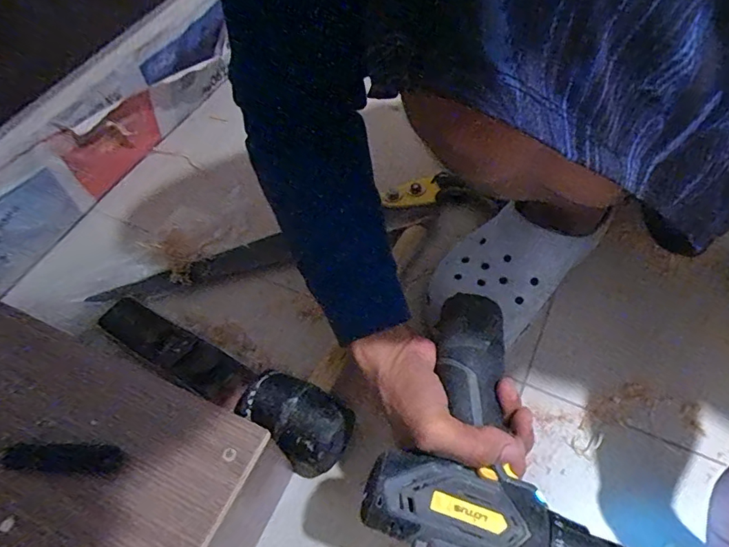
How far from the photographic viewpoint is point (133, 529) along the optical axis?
1.050 feet

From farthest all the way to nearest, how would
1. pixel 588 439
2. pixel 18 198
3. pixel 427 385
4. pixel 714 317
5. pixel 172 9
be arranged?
pixel 172 9 > pixel 18 198 > pixel 714 317 > pixel 588 439 > pixel 427 385

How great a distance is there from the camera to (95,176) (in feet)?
2.133

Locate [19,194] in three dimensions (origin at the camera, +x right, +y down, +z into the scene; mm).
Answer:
(-393, -90, 571)

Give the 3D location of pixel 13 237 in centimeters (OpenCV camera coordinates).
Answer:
(-40.3, -4.1, 57.5)

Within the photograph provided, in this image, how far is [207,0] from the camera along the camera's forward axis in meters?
0.720

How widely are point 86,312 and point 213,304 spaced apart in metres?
0.130

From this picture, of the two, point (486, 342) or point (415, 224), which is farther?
point (415, 224)

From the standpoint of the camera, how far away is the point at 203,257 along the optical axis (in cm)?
58.1

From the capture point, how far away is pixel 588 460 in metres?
0.437

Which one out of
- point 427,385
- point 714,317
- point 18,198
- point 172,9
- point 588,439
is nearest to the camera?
point 427,385

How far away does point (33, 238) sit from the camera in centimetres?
59.8

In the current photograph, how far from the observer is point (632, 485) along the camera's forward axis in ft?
1.389

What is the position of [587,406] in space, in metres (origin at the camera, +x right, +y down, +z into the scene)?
(0.214, 0.127, 0.463)

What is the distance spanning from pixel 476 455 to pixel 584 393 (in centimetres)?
20.9

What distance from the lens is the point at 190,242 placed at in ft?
1.910

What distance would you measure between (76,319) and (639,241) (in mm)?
623

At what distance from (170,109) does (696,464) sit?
762 millimetres

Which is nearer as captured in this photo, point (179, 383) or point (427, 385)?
point (427, 385)

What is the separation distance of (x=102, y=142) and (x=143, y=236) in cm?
14.4

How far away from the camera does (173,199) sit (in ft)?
2.099

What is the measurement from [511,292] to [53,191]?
551 millimetres

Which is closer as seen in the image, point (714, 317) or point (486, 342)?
point (486, 342)
